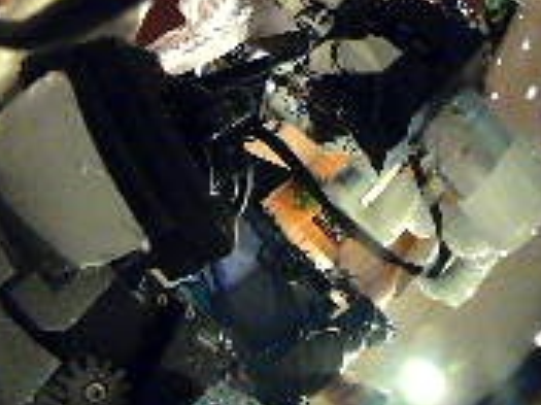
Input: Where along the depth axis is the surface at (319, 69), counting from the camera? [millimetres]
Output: 174 mm.
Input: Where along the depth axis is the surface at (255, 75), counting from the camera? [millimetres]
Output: 423 mm.
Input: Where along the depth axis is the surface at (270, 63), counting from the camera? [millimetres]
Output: 435 mm.
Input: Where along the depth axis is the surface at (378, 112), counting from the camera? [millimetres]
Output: 157 mm.
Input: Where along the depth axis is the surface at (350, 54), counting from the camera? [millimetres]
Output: 149 mm.
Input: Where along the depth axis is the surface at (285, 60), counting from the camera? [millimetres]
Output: 452 mm.
